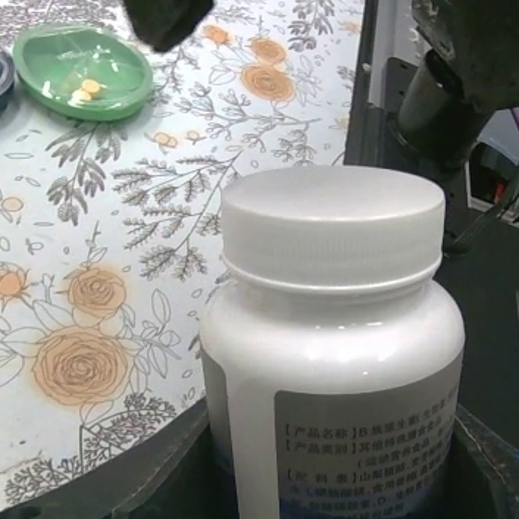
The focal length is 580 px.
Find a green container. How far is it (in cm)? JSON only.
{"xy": [80, 69], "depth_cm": 33.4}
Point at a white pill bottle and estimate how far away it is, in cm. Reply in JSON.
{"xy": [331, 337], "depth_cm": 9.2}
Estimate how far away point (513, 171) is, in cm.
45.2
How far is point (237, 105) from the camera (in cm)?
38.9
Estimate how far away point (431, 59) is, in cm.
38.0
